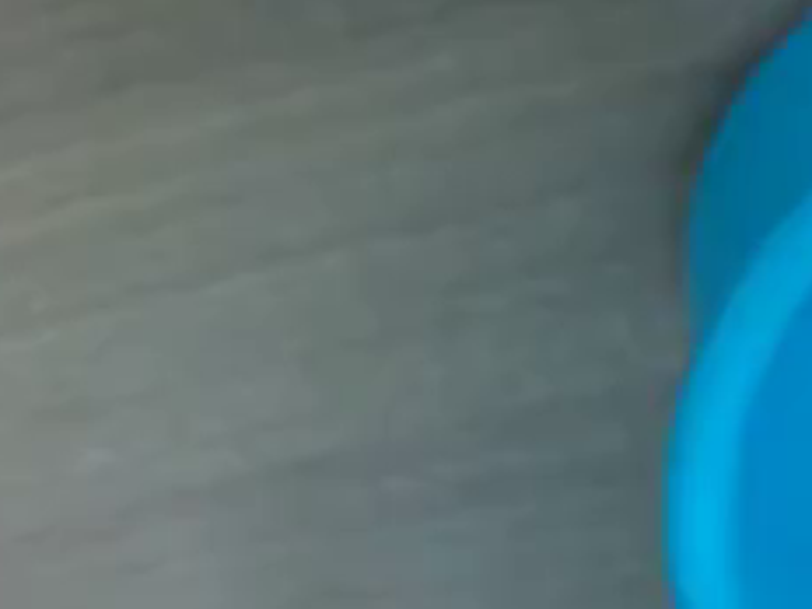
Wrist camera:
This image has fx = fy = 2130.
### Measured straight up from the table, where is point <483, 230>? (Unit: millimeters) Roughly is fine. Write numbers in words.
zero millimetres

